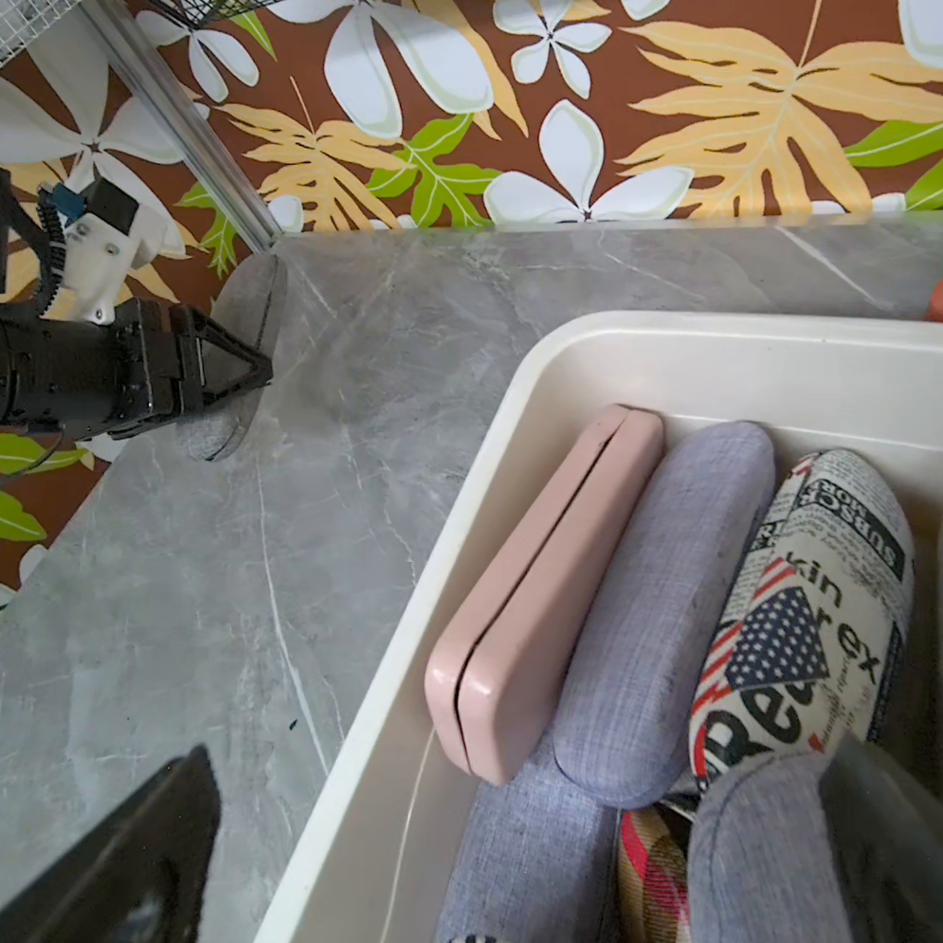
Question: Suppose two copies of the lavender case at (770, 876) slid sideways at the same speed in opposite directions. Which way, right or left, is the one that exits the photo last going?
Answer: left

Question: Sweeping sideways from the photo's centre, which direction gets you to the edge without ever passing the cream storage box at (779, 334), left or right?
Answer: left

